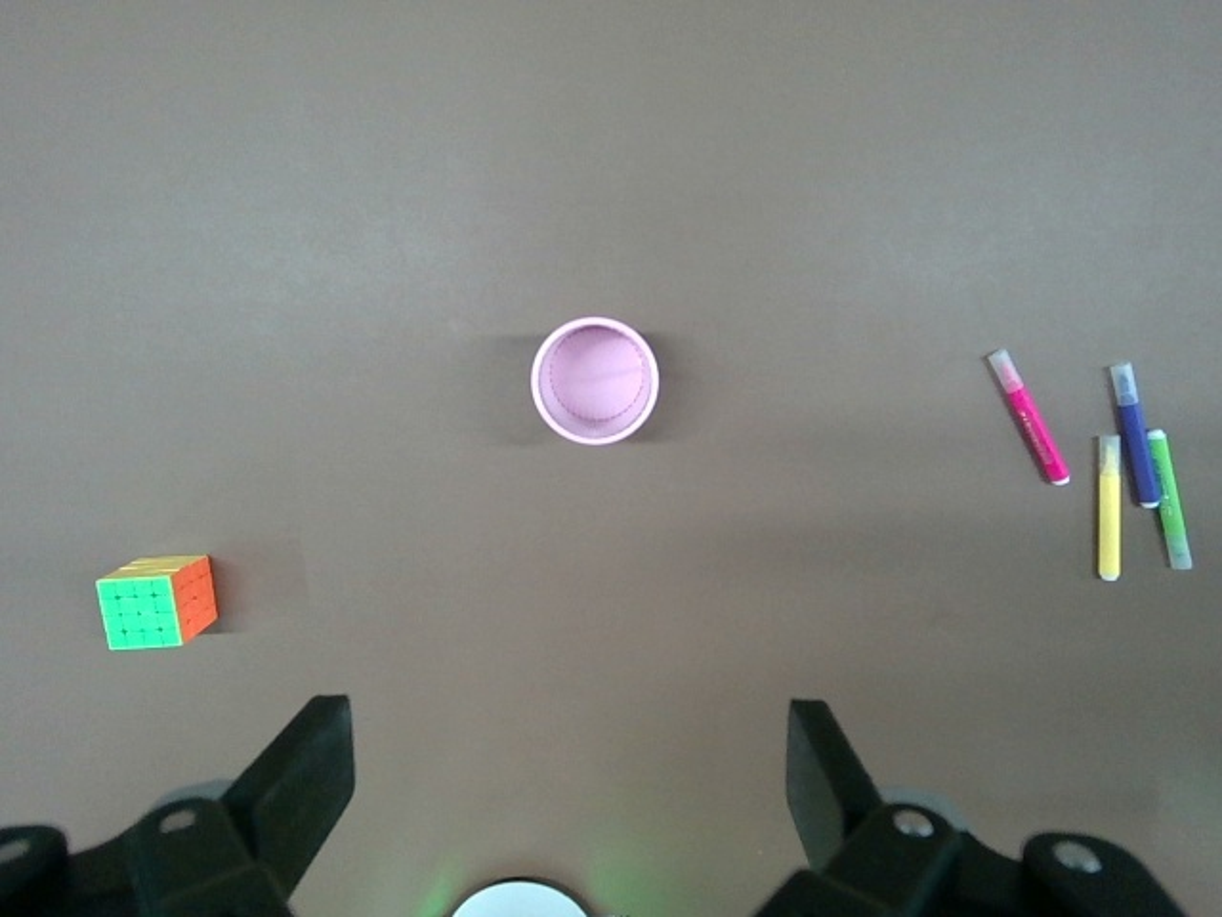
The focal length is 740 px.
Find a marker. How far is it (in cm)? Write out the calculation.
Location: (1024, 409)
Edge pixels: (996, 353), (1062, 484)
Size in the image = sqrt((1062 - 996)^2 + (484 - 353)^2) = 147 px
Actual size ≈ 13.1 cm
Distance = focal length * actual size / size in the image = 740 * 13.1 / 147 = 65.9 cm
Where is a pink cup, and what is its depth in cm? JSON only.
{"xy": [596, 367], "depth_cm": 61.2}
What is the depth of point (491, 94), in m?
0.58
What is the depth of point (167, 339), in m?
0.61
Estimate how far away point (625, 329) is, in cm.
52.4
